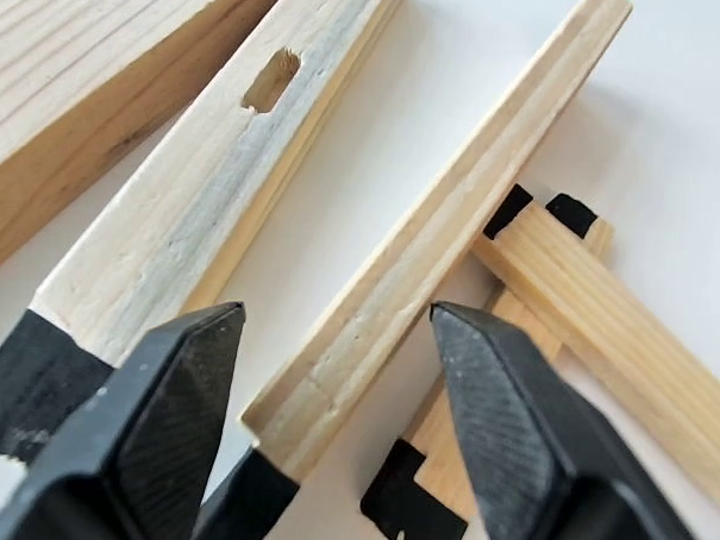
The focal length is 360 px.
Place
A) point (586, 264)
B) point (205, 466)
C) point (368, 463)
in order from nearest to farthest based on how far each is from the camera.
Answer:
1. point (205, 466)
2. point (368, 463)
3. point (586, 264)

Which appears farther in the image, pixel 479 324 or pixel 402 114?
pixel 402 114

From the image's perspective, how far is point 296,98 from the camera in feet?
0.427

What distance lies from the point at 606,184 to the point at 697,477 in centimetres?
11.7

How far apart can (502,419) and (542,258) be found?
86 mm

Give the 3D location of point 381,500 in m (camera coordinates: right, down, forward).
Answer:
(0.006, 0.062, 0.094)

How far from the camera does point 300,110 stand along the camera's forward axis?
0.128m

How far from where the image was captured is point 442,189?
0.380 feet

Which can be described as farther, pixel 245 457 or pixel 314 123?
pixel 314 123

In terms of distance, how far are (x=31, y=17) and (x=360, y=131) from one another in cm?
12.1

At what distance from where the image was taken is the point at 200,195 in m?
0.111

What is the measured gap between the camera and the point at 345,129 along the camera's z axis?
0.503 feet

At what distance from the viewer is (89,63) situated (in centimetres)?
11.8

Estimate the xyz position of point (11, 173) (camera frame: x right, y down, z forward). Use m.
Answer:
(-0.101, -0.028, 0.103)

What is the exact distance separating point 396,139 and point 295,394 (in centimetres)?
11.1

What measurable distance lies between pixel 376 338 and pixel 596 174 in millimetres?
136

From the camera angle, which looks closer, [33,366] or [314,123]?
[33,366]

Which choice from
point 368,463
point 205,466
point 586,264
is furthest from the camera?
point 586,264

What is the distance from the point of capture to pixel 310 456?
0.088 m

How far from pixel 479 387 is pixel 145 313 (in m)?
0.086

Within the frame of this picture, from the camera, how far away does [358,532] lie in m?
0.099

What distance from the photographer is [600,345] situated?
12.2cm

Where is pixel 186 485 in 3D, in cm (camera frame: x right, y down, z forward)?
(-3.2, 4.0, 6.5)
